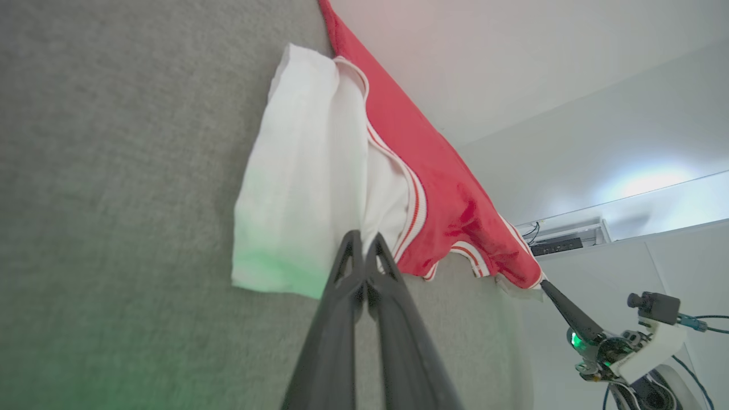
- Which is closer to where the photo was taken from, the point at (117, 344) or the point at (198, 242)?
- The point at (117, 344).
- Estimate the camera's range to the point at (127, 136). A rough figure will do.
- 10 cm.
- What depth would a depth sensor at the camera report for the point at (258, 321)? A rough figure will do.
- 12 cm.
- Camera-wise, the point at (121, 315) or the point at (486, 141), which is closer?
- The point at (121, 315).
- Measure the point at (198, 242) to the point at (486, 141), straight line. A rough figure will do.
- 73 cm.
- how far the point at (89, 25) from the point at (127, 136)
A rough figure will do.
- 5 cm.
